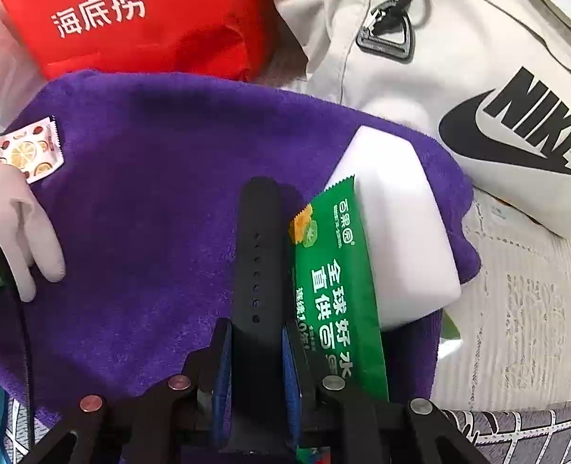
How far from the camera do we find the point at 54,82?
176mm

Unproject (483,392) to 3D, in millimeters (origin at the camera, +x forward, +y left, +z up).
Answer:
(123, -122, -91)

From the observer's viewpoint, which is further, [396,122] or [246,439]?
[396,122]

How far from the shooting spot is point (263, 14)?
178 millimetres

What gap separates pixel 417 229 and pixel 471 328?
0.10m

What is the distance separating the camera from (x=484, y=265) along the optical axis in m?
0.16

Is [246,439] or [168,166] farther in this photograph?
[168,166]

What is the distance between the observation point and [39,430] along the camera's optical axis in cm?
9.0

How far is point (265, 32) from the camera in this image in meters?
0.20

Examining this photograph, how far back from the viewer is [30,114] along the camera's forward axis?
170 mm

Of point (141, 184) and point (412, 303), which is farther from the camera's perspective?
point (141, 184)

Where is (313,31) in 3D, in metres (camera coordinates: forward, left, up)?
(0.171, -0.024, 0.144)

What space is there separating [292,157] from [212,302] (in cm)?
9.8

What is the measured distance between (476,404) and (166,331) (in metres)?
0.18

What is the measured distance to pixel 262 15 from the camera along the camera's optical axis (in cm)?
17.7

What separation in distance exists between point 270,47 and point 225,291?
0.715 feet

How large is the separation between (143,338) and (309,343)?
0.269 ft

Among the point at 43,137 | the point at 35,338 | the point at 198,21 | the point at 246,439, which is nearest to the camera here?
the point at 246,439

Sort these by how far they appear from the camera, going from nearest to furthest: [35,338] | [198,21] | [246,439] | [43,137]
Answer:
[246,439], [35,338], [198,21], [43,137]

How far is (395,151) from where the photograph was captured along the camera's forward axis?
0.392 feet

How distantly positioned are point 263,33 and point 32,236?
0.723 feet

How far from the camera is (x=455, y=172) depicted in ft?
0.50

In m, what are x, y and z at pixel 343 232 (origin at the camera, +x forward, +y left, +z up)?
(0.111, -0.023, 0.000)
